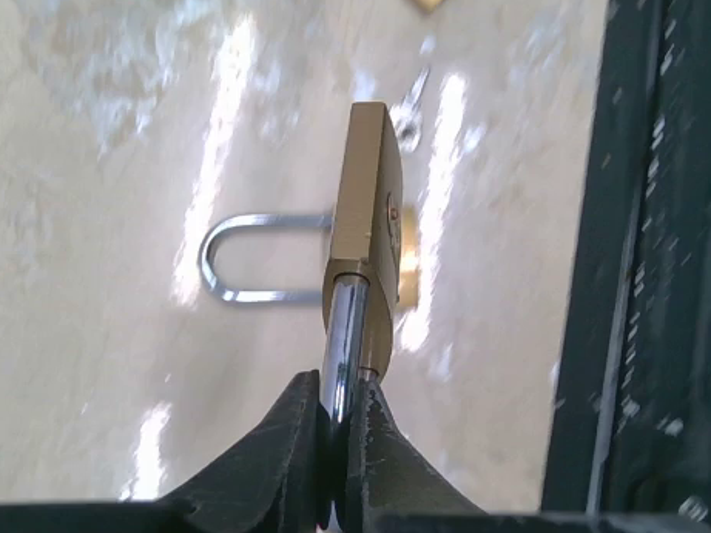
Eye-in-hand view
Input: Distance of the spot at [84, 242] relative to the spot at [682, 122]? Measure in m.
Output: 0.354
Input: What's the distance from my viewpoint to the spot at [119, 23]? Measure in m.
Output: 0.326
Input: Let me know the depth of the spot at [415, 484]. Measure in m.
Output: 0.082
Input: Would the spot at [111, 351] be more than 0.51 m from the camera in this shot? Reply YES or NO.
Output: NO
Input: Find the depth of the spot at [380, 401]. Measure in m.
Output: 0.124
Input: What's the 3D distance the spot at [415, 484] to the spot at [111, 351]? Measure in m.
Output: 0.261
Input: How far into the scene is the spot at [84, 242], counting from the camera? Measure in m.
Output: 0.311
